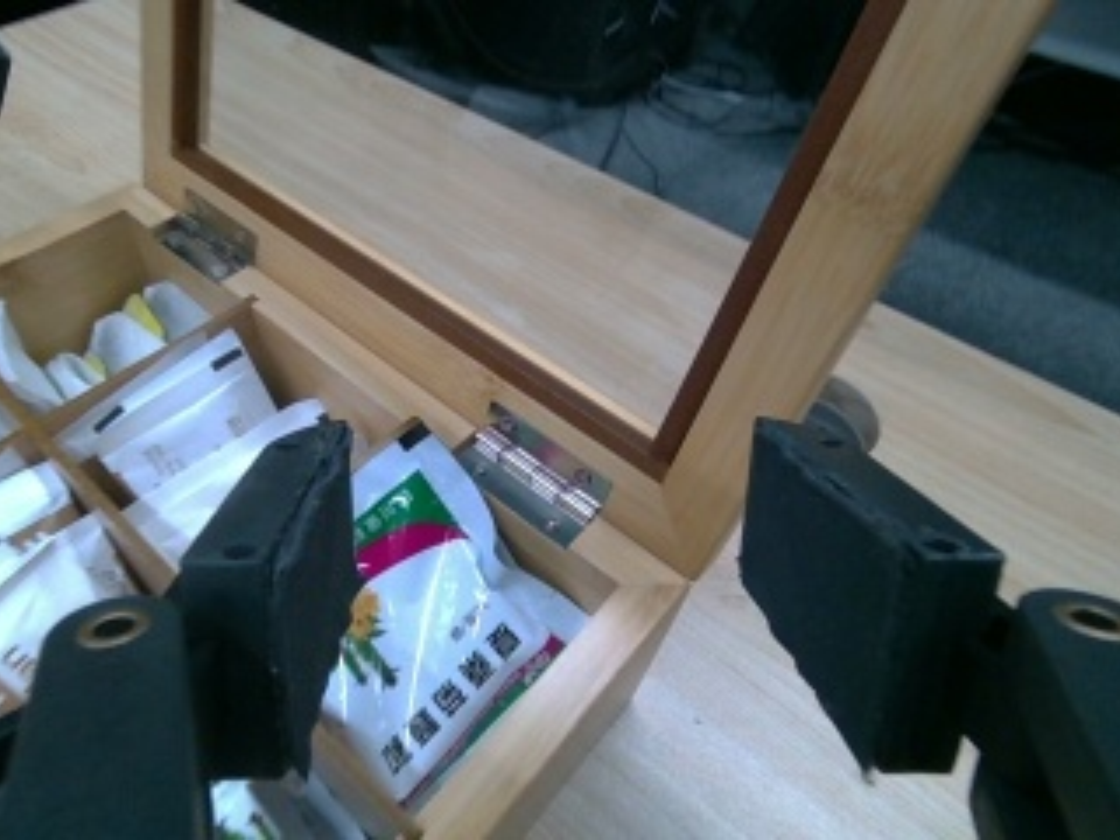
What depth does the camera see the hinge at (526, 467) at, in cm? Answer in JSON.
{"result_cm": 19.3}
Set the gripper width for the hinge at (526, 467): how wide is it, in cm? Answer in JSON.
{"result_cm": 1.9}
